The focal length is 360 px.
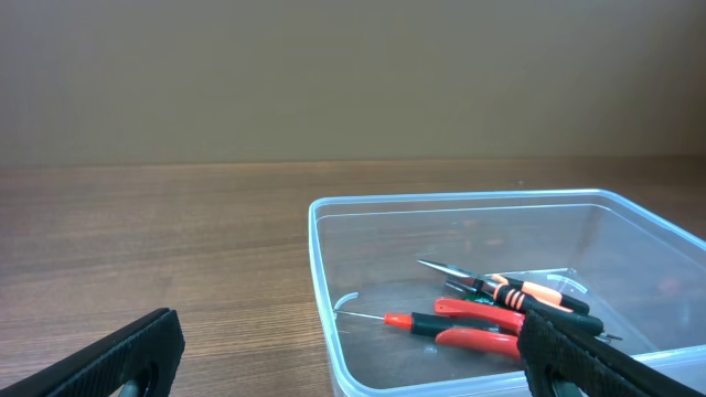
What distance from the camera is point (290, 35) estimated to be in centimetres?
52.7

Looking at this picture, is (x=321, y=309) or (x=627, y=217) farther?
(x=627, y=217)

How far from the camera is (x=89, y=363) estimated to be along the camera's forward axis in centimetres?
6.4

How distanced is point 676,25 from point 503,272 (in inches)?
24.80

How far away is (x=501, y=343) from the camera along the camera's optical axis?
0.936ft

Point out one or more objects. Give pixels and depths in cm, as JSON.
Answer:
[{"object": "tools", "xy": [502, 311], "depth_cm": 31.4}]

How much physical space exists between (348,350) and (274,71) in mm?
425

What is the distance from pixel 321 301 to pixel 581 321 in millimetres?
243

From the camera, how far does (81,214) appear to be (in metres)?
0.444

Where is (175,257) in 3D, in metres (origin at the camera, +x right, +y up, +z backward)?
(-0.193, -0.062, -0.385)

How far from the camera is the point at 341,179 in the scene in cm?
58.0

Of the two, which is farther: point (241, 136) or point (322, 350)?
point (241, 136)

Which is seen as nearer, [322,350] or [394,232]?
[322,350]

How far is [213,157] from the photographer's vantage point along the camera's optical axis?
23.47 inches

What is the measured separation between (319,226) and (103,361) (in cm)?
24.0

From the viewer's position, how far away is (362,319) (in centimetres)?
32.7

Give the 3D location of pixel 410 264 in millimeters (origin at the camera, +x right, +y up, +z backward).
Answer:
(58, -65, -365)

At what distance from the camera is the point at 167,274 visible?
362 mm
